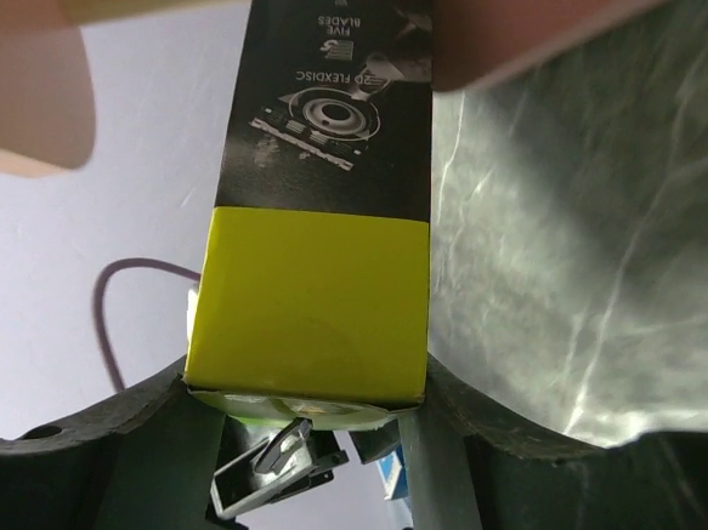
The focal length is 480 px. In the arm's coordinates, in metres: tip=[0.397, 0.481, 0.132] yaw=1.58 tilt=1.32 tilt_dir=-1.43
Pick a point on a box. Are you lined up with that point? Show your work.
Box: pixel (322, 194)
Going straight down, the gripper lands at: (631, 273)
Offset right in the image ≈ -0.013 m
Offset up in the image ≈ 0.053 m
Image right, in the arm's axes = (cos(yaw), sin(yaw)) = (cos(1.58), sin(1.58)) = (-0.009, 1.000)
Image up, in the arm's axes = (-sin(yaw), cos(yaw)) = (-1.000, -0.009)
Move = offset right × image right + offset up × image up = -0.013 × (-0.009, 1.000) + 0.053 × (-1.000, -0.009) = (-0.053, -0.013) m
New position = tip + move = (0.397, 0.481) + (-0.053, -0.013) = (0.344, 0.468) m
Length of the move = √((-0.053)² + (-0.013)²) = 0.055 m
Lined up (within 0.02 m)? 0.055 ≥ 0.02, so no
